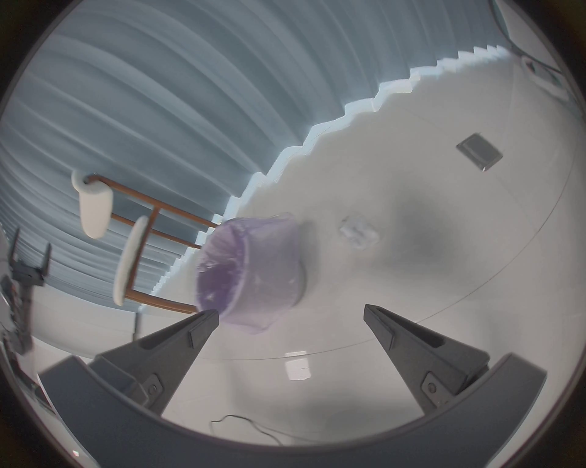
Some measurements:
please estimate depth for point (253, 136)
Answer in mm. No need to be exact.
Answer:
Point (253, 136) has a depth from the camera of 619 mm.
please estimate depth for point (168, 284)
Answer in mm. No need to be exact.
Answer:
Point (168, 284) has a depth from the camera of 1231 mm.
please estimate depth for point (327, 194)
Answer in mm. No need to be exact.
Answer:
Point (327, 194) has a depth from the camera of 514 mm.
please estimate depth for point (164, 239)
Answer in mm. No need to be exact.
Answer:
Point (164, 239) has a depth from the camera of 910 mm.
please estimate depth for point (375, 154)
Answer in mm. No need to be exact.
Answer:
Point (375, 154) has a depth from the camera of 443 mm.
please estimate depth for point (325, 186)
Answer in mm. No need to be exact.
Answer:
Point (325, 186) has a depth from the camera of 530 mm.
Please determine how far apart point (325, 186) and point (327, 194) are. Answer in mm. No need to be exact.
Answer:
Between point (325, 186) and point (327, 194), the distance is 35 mm.
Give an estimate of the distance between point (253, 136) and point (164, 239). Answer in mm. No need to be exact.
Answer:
The Euclidean distance from point (253, 136) to point (164, 239) measures 898 mm.
